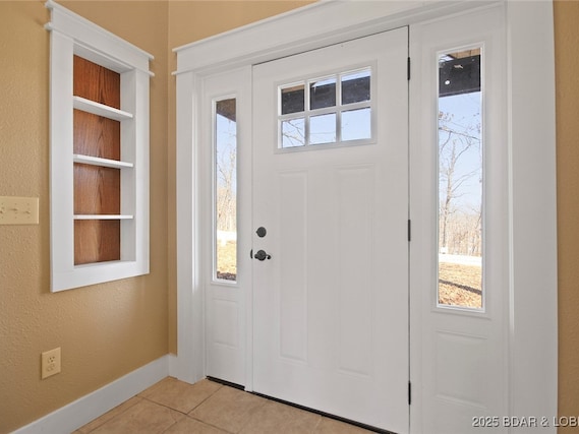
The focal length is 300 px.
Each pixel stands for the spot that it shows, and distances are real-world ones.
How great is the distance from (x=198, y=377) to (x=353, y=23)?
7.53 feet

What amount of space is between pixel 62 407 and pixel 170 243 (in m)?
1.01

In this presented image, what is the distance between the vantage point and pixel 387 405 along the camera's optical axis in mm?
1514

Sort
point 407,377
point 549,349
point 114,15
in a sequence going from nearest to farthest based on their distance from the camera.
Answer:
point 549,349 → point 407,377 → point 114,15

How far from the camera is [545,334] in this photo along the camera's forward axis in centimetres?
117

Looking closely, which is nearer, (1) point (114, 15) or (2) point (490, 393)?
(2) point (490, 393)

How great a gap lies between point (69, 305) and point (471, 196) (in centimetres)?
206

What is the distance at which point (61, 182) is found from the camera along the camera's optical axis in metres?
1.49

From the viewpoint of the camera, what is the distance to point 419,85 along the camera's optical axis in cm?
144

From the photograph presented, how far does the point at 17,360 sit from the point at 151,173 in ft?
3.80

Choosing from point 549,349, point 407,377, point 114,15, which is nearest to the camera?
point 549,349

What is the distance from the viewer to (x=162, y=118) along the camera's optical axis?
205 cm

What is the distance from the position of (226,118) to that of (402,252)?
4.49 feet

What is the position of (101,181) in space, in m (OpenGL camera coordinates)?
(-1.12, 0.21, -1.79)

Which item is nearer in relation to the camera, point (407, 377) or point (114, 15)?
point (407, 377)

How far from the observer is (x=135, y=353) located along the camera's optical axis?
1890 mm

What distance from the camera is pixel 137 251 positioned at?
6.12 feet

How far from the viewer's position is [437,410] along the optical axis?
142 cm

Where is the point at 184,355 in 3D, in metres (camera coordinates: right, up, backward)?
(-0.70, -0.93, -2.01)

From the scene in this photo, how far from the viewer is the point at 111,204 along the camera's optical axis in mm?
1846

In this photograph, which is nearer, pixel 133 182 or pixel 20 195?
pixel 20 195

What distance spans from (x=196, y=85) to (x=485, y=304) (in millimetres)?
2076

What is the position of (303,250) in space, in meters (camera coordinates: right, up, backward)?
(0.08, -0.19, -1.71)
